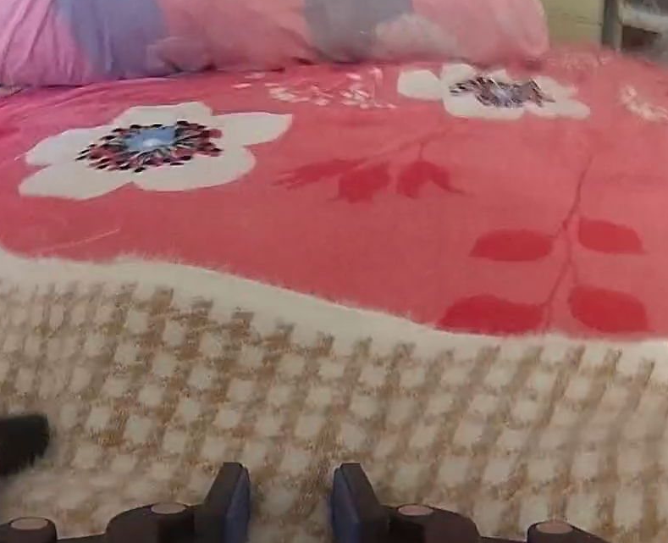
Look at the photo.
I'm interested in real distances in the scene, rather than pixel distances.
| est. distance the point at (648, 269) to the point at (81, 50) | 27.9 inches |
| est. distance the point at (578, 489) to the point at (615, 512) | 0.4 inches |
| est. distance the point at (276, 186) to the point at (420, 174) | 4.3 inches |
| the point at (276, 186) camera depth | 17.7 inches |
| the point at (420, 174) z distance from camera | 18.7 inches |
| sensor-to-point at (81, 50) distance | 29.3 inches |
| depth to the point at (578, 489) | 5.1 inches |
